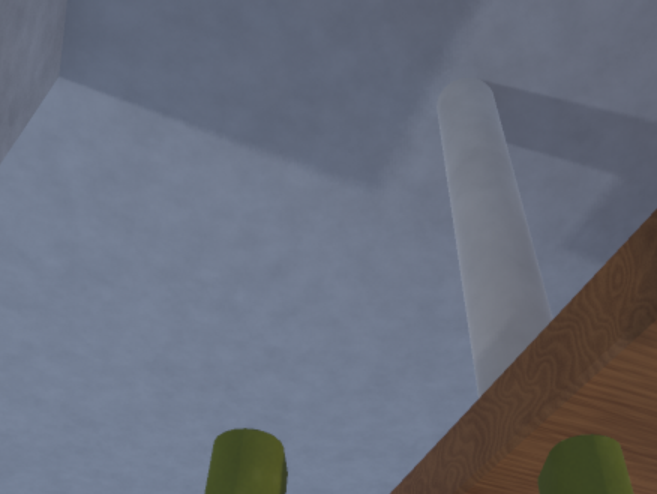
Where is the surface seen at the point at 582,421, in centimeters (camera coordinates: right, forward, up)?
(7.9, 20.1, -5.4)

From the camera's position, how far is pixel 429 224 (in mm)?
1219

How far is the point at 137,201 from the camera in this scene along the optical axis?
3.983ft

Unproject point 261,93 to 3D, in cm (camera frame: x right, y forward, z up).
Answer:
(-10.3, 106.0, 23.7)

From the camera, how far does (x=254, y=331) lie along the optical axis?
1.436m

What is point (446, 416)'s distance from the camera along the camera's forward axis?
1.626 metres

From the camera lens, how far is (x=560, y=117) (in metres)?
1.062

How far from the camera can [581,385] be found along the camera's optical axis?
18.9 centimetres

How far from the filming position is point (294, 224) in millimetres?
1233

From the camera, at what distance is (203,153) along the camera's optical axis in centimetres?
113.9

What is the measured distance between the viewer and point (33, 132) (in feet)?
3.699

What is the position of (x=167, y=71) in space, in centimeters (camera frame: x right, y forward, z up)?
(-24.4, 104.3, 26.5)
